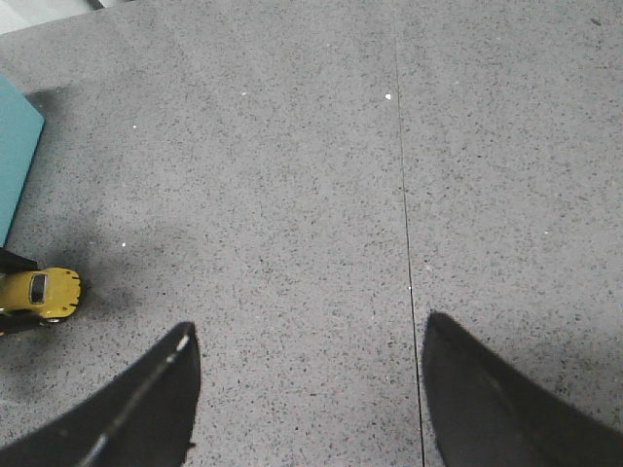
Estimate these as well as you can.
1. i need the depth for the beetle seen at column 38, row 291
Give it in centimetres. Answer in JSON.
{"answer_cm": 39.9}
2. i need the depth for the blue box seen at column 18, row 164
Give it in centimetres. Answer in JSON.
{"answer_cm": 50.8}
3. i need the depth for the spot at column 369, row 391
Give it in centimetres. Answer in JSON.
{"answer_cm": 32.2}
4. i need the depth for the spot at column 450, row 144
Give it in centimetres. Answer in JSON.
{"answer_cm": 39.5}
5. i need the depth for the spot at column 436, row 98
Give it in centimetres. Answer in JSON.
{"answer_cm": 42.2}
